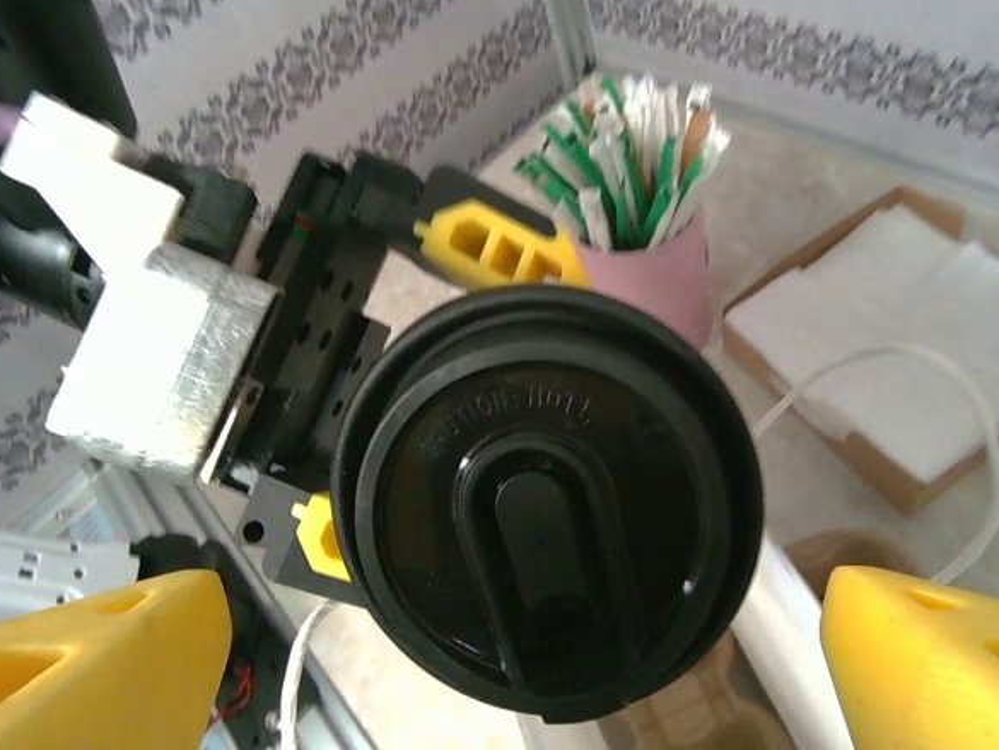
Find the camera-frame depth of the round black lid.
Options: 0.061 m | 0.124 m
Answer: 0.124 m
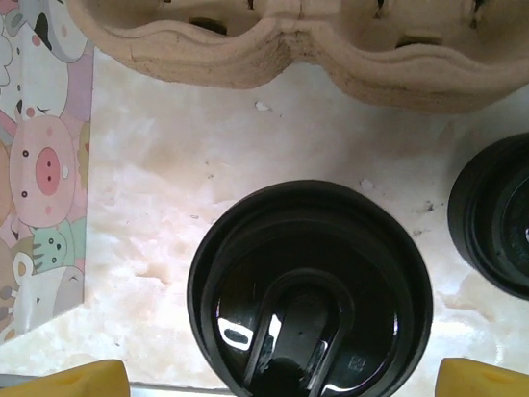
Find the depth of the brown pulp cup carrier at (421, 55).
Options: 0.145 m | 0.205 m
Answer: 0.145 m
